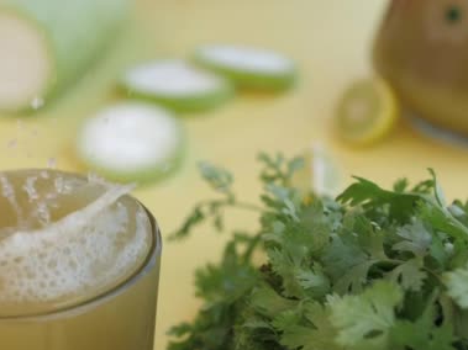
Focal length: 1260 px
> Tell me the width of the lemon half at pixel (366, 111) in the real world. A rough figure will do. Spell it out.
four centimetres
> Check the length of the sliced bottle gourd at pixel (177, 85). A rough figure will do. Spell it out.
seven centimetres
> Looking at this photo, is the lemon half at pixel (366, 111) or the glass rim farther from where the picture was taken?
the lemon half
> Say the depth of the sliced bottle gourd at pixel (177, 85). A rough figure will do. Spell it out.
seventy-four centimetres
